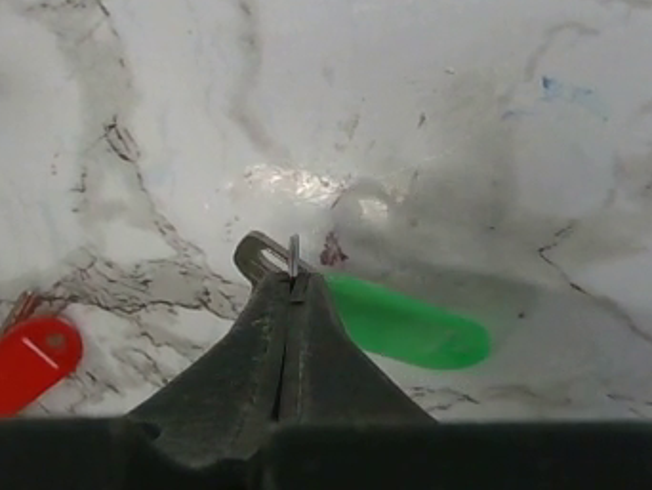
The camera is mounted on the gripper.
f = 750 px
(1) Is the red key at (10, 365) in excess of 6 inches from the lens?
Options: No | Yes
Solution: Yes
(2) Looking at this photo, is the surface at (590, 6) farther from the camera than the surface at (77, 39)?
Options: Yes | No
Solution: No
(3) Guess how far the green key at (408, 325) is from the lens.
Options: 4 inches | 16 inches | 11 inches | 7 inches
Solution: 7 inches
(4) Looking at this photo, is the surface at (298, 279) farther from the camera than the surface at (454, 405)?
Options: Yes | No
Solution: No
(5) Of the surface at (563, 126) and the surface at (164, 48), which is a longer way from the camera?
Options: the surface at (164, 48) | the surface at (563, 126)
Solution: the surface at (164, 48)
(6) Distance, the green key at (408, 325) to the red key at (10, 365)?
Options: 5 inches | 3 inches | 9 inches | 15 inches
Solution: 5 inches
